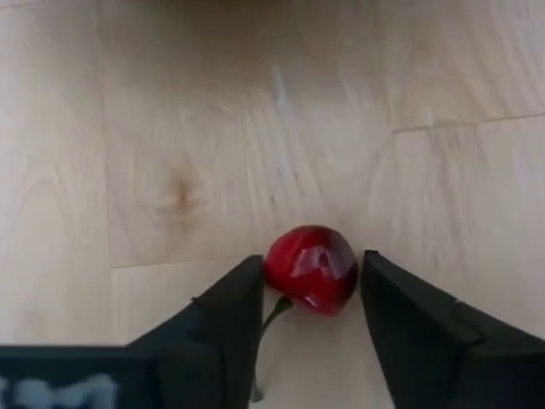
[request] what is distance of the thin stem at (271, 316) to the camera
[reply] ~109 millimetres
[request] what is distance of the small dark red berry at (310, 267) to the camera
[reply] ~96 millimetres
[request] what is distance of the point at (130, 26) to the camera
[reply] ~129 millimetres
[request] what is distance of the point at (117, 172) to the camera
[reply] ~123 millimetres
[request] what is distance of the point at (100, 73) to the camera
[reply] ~128 millimetres
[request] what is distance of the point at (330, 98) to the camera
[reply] ~117 millimetres
